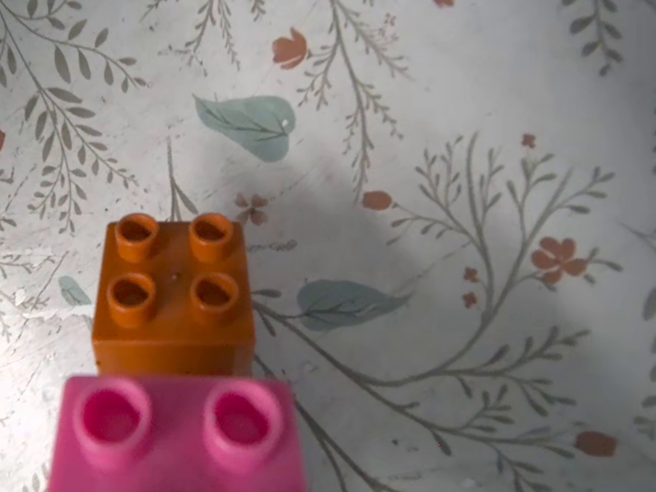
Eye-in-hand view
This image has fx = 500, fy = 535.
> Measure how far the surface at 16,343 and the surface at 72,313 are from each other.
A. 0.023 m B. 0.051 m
A.
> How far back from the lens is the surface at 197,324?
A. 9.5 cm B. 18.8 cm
A.
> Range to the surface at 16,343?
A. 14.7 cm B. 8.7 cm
A.
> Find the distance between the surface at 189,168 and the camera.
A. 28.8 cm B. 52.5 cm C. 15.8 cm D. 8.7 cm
C.
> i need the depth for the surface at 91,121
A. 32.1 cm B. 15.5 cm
B.
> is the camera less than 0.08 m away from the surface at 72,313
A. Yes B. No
B.
